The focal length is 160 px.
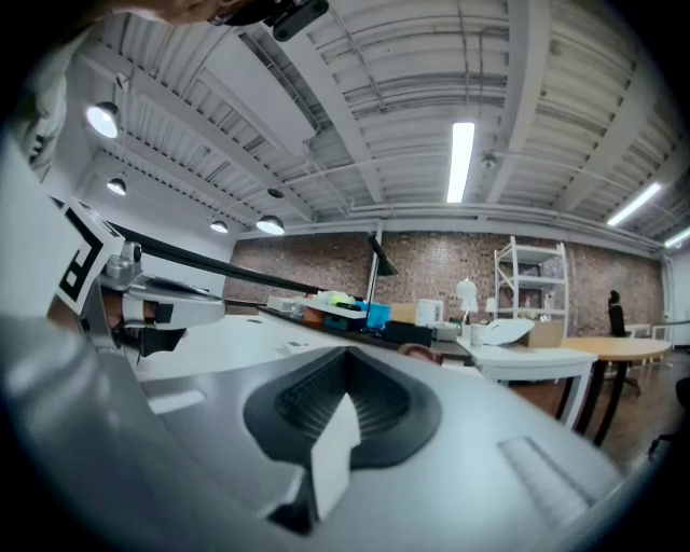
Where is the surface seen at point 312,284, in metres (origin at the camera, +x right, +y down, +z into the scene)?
(-0.769, 0.327, 3.632)

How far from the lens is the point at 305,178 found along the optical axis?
2327mm

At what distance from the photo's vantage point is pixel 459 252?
8.075 ft

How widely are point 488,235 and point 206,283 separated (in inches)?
314.91

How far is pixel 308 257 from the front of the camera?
3.889 meters

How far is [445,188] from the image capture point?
237.2 cm

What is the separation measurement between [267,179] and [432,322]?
3.436 meters

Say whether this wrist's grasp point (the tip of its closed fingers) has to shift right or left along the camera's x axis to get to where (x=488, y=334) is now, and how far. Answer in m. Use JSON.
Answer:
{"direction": "right", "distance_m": 0.655}

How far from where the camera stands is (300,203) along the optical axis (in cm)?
355.1

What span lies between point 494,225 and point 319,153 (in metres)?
3.221

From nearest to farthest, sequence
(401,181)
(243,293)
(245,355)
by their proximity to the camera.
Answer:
(245,355)
(401,181)
(243,293)

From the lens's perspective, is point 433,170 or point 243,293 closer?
point 433,170

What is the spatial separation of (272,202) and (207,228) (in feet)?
9.587

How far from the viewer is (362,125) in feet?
5.456

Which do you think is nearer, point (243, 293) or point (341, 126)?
point (341, 126)

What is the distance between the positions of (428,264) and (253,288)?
183.44 inches

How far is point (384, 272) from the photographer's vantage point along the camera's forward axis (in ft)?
2.977

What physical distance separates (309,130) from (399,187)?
5.824 feet

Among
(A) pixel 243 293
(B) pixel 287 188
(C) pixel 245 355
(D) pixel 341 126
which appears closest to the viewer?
(C) pixel 245 355

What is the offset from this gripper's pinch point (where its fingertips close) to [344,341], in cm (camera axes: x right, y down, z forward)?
(0.0, 27.2, 59.7)

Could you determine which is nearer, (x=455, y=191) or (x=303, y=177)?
(x=455, y=191)

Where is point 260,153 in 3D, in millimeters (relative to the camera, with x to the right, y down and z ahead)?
(-1488, -2015, 2288)

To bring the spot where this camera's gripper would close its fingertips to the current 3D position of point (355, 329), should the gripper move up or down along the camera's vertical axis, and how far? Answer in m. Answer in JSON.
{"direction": "down", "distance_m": 0.258}

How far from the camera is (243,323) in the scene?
1.558ft

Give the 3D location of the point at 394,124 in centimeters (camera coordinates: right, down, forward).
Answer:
(58.5, -177.4, 155.9)

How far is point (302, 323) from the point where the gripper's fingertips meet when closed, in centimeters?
77.2

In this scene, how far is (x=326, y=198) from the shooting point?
3.443 metres
